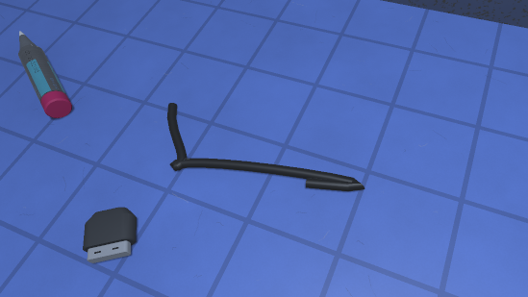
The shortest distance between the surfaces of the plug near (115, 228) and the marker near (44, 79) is 3.7 inches.
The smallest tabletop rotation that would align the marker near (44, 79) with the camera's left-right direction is 57°.
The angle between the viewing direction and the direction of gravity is 35°.
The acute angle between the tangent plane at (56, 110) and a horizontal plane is 90°.
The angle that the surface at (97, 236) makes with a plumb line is 90°.
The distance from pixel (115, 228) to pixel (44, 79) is 5.5 inches.
